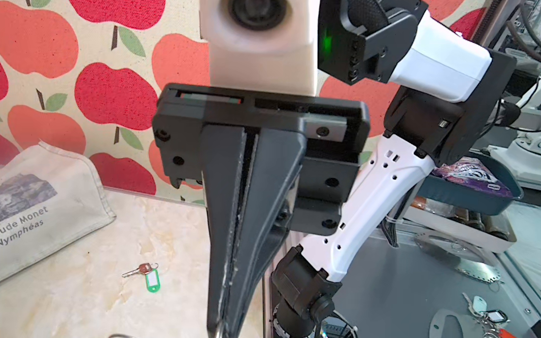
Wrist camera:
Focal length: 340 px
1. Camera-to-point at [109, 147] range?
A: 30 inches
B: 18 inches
A: 30 inches
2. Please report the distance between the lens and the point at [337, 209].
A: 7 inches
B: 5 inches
A: 7 inches
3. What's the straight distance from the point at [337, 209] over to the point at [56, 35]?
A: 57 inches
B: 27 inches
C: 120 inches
B: 27 inches
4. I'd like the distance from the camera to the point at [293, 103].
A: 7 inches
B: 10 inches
A: 7 inches
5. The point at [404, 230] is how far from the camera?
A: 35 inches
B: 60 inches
A: 35 inches
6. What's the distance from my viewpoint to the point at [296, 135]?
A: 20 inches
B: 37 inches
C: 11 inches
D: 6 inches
D: 6 inches
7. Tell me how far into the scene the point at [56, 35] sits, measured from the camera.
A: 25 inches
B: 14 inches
A: 25 inches
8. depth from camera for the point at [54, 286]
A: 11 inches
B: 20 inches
B: 20 inches
